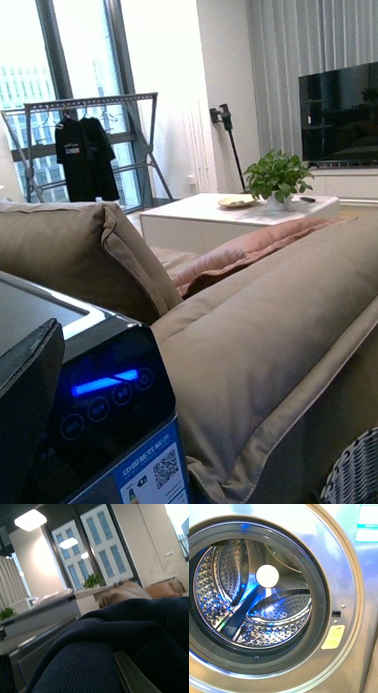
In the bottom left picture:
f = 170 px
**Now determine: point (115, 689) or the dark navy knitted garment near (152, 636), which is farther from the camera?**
The dark navy knitted garment near (152, 636).

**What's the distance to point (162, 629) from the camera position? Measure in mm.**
86 millimeters.

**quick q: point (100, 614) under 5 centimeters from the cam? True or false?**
False.

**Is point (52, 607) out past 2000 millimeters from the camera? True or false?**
False.

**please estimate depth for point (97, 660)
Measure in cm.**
6.9 centimeters.

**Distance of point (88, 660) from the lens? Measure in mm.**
69 millimeters.

